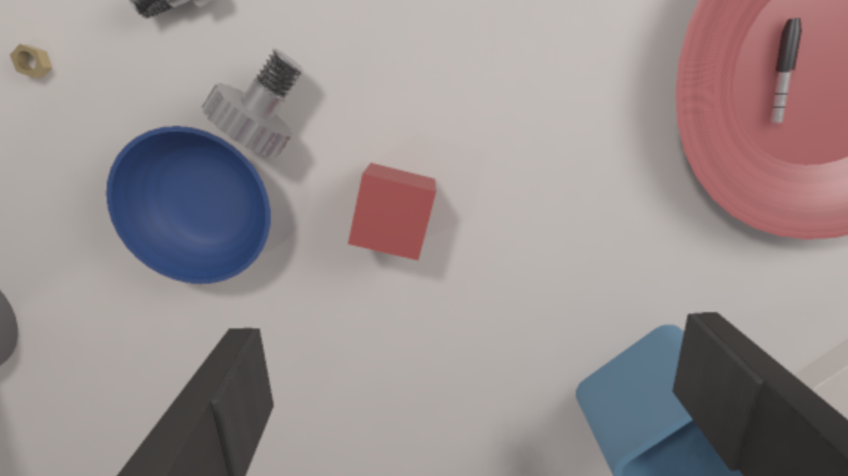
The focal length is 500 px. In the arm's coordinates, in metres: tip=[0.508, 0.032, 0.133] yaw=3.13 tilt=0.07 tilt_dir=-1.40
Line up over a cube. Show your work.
Cube: at (392, 212)
Spot straight below the gripper: (444, 181)
Offset right in the image ≈ -0.031 m
Offset up in the image ≈ -0.008 m
Image right, in the arm's axes = (cos(yaw), sin(yaw)) = (cos(3.13), sin(3.13)) = (-1.000, 0.012)
Image up, in the arm's axes = (-sin(yaw), cos(yaw)) = (-0.012, -1.000)
Move = offset right × image right + offset up × image up = -0.031 × (-1.000, 0.012) + (-0.008) × (-0.012, -1.000) = (0.031, 0.008) m
Target = tip + move = (0.508, 0.032) + (0.031, 0.008) = (0.539, 0.040) m
Distance to move = √(0.031² + 0.008²) = 0.032 m
Lined up before the move (within 0.02 m)? 0.032 ≥ 0.02, so no
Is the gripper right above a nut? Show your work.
Nut: at (24, 65)
Spot straight below the gripper: (444, 181)
Offset right in the image ≈ -0.244 m
Offset up in the image ≈ 0.075 m
Image right, in the arm's axes = (cos(yaw), sin(yaw)) = (cos(3.13), sin(3.13)) = (-1.000, 0.012)
Image up, in the arm's axes = (-sin(yaw), cos(yaw)) = (-0.012, -1.000)
Move = offset right × image right + offset up × image up = -0.244 × (-1.000, 0.012) + 0.075 × (-0.012, -1.000) = (0.243, -0.078) m
Target = tip + move = (0.508, 0.032) + (0.243, -0.078) = (0.751, -0.046) m
Distance to move = √(0.243² + (-0.078)²) = 0.255 m
Lined up (within 0.02 m)? 0.255 ≥ 0.02, so no
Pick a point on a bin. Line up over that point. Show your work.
Bin: at (643, 417)
Spot straight below the gripper: (444, 181)
Offset right in the image ≈ 0.117 m
Offset up in the image ≈ -0.136 m
Image right, in the arm's axes = (cos(yaw), sin(yaw)) = (cos(3.13), sin(3.13)) = (-1.000, 0.012)
Image up, in the arm's axes = (-sin(yaw), cos(yaw)) = (-0.012, -1.000)
Move = offset right × image right + offset up × image up = 0.117 × (-1.000, 0.012) + (-0.136) × (-0.012, -1.000) = (-0.115, 0.137) m
Target = tip + move = (0.508, 0.032) + (-0.115, 0.137) = (0.393, 0.169) m
Distance to move = √((-0.115)² + 0.137²) = 0.179 m
Lined up before the move (within 0.02 m)? 0.179 ≥ 0.02, so no
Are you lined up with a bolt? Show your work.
Bolt: at (256, 107)
Spot straight below the gripper: (444, 181)
Offset right in the image ≈ -0.103 m
Offset up in the image ≈ 0.050 m
Image right, in the arm's axes = (cos(yaw), sin(yaw)) = (cos(3.13), sin(3.13)) = (-1.000, 0.012)
Image up, in the arm's axes = (-sin(yaw), cos(yaw)) = (-0.012, -1.000)
Move = offset right × image right + offset up × image up = -0.103 × (-1.000, 0.012) + 0.050 × (-0.012, -1.000) = (0.102, -0.051) m
Target = tip + move = (0.508, 0.032) + (0.102, -0.051) = (0.610, -0.019) m
Distance to move = √(0.102² + (-0.051)²) = 0.114 m
Lined up (within 0.02 m)? 0.114 ≥ 0.02, so no
